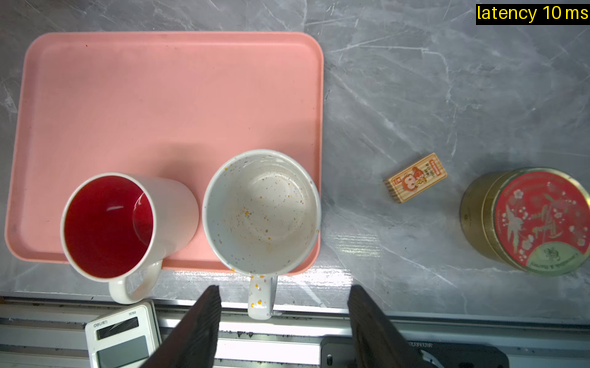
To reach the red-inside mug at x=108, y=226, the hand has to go left.
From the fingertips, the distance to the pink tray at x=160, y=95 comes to 0.278 metres.
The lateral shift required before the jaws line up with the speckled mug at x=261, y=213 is 0.028 metres left.
